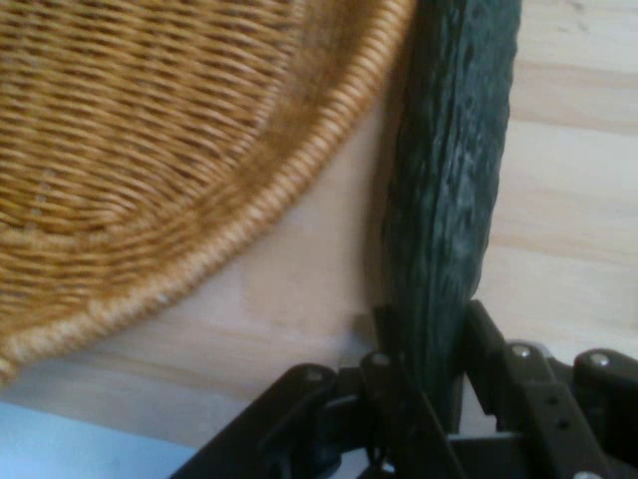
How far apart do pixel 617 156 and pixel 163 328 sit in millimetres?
176

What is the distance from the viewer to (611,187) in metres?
0.217

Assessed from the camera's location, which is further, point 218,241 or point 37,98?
point 37,98

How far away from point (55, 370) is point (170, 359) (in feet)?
0.143

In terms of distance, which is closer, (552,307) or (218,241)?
(218,241)

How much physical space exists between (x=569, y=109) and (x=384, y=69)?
9.4 centimetres

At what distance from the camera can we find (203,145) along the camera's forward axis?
23.0 centimetres

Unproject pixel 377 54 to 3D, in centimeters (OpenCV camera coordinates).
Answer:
(1.5, -4.9, 16.2)

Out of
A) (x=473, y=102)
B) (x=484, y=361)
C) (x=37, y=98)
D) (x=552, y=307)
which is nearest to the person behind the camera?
(x=484, y=361)

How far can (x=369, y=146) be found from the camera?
8.90 inches

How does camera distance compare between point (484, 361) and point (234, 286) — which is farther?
point (234, 286)

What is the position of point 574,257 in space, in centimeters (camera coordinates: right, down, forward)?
(9.0, 0.7, 21.4)

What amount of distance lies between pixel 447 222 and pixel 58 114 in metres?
0.161

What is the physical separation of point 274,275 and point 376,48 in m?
0.094

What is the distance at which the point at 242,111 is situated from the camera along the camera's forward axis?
0.231 metres

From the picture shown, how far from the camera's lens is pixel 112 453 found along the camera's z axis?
218 millimetres

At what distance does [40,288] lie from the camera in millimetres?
216

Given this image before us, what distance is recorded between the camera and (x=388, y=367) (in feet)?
0.430

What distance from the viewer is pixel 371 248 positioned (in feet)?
0.719

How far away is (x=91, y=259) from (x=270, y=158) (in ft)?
0.244

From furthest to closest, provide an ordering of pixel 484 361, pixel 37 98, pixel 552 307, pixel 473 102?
pixel 37 98, pixel 552 307, pixel 473 102, pixel 484 361

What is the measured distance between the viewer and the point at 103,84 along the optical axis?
0.240 meters

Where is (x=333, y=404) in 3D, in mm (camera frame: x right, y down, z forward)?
(3, 36, 132)
